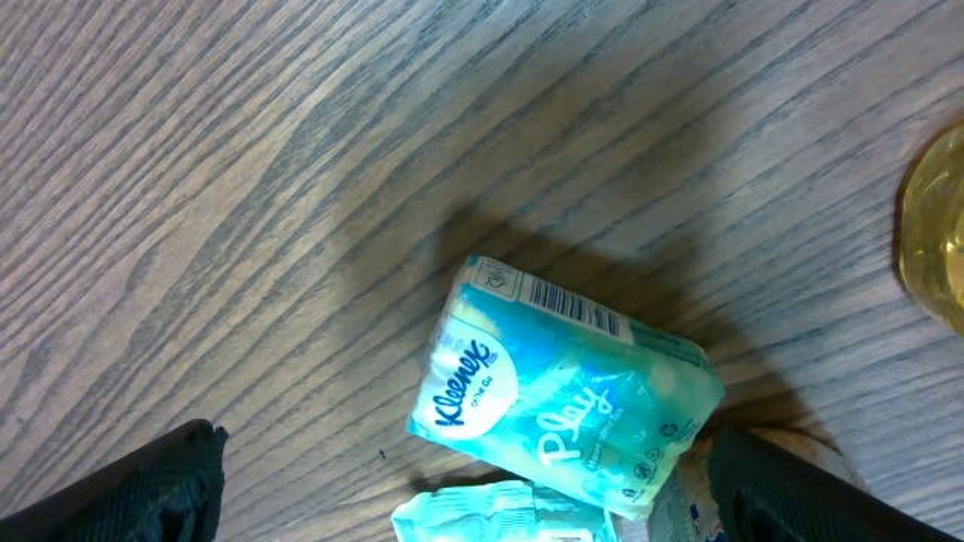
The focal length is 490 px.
fingertips to the mint-green crinkled plastic packet near (567, 393) along approach axis - 31 millimeters
L/R of the mint-green crinkled plastic packet near (567, 393) w.r.t. gripper - right
